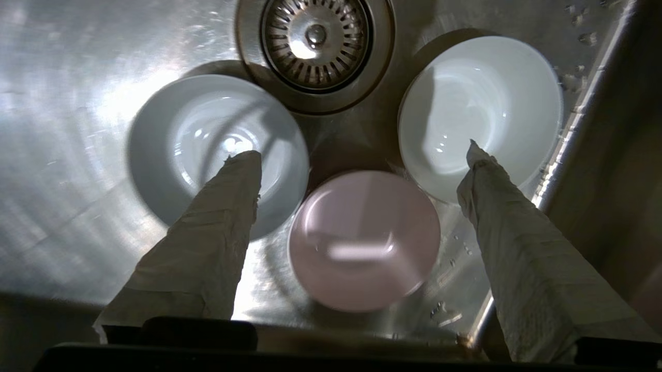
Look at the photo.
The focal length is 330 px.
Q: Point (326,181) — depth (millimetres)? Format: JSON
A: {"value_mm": 289}
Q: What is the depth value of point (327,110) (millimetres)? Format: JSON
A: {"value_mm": 275}
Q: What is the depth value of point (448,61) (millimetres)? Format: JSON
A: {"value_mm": 266}
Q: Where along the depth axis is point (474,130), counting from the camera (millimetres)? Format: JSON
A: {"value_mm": 298}
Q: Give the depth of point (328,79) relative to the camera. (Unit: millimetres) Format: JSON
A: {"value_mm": 267}
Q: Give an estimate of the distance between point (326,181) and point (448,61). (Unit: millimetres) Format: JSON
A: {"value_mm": 139}
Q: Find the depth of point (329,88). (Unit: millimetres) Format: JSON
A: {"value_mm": 270}
